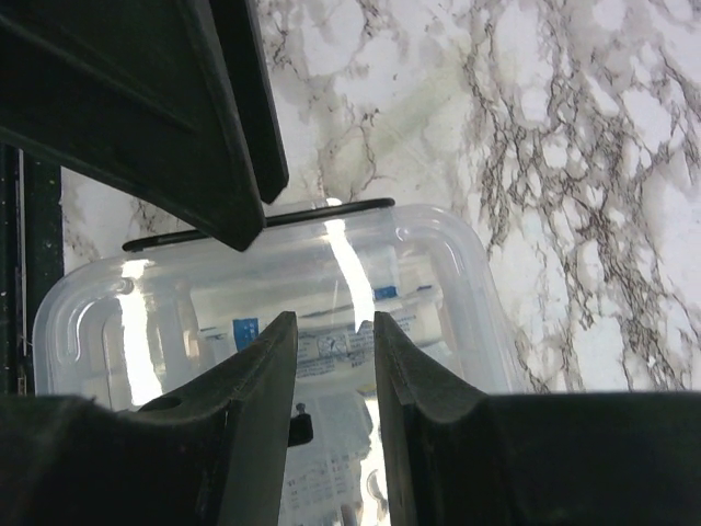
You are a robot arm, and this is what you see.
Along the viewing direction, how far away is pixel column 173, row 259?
roughly 15.8 centimetres
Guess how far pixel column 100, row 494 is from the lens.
roughly 3.7 centimetres
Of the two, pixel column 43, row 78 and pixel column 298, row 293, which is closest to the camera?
pixel column 43, row 78
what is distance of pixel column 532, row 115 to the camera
roughly 34.2 centimetres
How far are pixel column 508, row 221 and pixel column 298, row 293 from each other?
roughly 21.3 centimetres
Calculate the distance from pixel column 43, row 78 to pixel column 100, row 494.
roughly 10.0 centimetres
